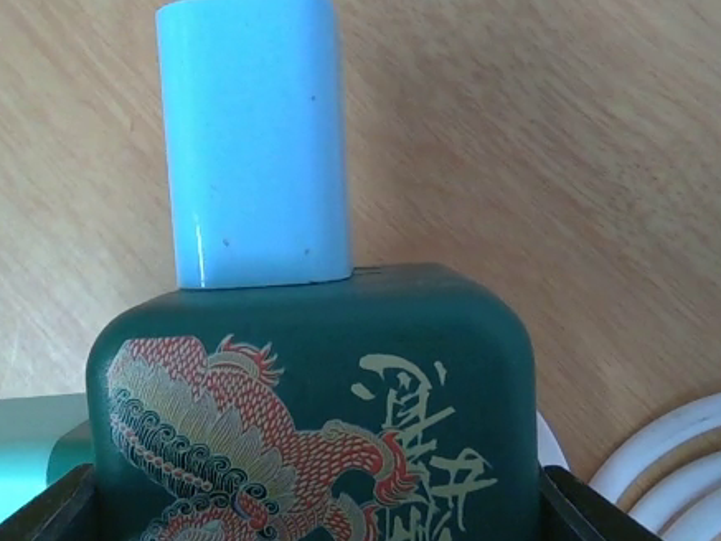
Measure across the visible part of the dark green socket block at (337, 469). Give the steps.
Real span ~ 5.4 cm
Edge pixels: (98, 476), (537, 465)
Span in the image = sqrt((537 - 98)**2 + (476 - 465)**2) = 439 px
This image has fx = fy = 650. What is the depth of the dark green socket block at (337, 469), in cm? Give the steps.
Depth = focal length * real span / span in the image = 650 * 5.4 / 439 = 8.0 cm
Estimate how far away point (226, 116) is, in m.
0.09
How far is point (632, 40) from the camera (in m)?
0.15
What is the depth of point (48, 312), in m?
0.18
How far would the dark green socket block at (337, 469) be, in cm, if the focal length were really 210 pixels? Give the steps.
Depth = focal length * real span / span in the image = 210 * 5.4 / 439 = 2.6 cm
